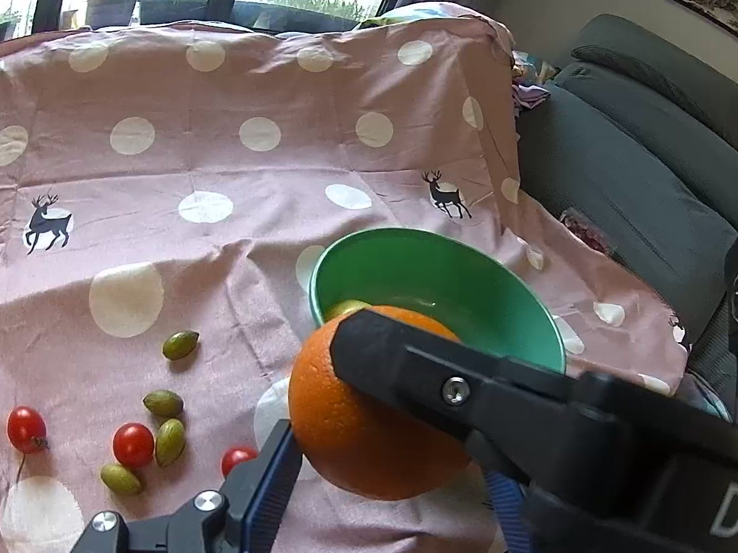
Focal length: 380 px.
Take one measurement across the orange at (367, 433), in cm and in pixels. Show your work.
Physical size ≈ 5.1 cm
Endpoints: (298, 356), (421, 493)
Size in pixels = √((421 - 298)² + (493 - 356)²) = 184 px
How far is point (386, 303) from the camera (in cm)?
35.2
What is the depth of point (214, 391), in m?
0.239
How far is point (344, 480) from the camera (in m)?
0.095
